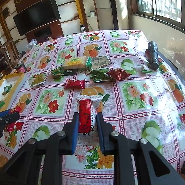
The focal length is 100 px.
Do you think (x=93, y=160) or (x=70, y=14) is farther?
(x=70, y=14)

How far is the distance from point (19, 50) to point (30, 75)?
2.85 m

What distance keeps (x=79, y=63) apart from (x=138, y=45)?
28.6 cm

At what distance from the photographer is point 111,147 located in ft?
0.22

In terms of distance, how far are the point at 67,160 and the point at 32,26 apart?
8.943ft

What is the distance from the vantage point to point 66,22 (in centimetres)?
180.6

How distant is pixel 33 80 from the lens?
35.1 cm

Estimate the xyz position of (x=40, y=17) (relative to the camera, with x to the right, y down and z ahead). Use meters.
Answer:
(-1.206, -1.770, 1.513)

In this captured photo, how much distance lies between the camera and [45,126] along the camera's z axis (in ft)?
0.68

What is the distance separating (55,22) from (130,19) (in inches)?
68.14

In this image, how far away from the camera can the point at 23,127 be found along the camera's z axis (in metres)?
0.21

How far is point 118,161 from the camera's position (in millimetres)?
49

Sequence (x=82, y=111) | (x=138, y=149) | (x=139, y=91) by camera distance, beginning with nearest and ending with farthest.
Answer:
(x=138, y=149) → (x=82, y=111) → (x=139, y=91)

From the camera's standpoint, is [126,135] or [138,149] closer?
[138,149]

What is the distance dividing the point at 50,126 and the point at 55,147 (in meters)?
0.17

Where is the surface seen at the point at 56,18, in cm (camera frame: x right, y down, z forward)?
(-79.7, -170.3, 162.1)

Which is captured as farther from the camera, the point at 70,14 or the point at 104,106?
the point at 70,14

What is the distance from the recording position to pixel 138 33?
0.42m

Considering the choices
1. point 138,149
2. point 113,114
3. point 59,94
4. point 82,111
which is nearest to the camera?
point 138,149

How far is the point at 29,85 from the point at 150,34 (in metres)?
1.69

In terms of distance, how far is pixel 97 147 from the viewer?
16.4 centimetres

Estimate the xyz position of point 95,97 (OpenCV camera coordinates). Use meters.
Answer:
(0.004, 0.006, 0.132)

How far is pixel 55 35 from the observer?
6.654 ft
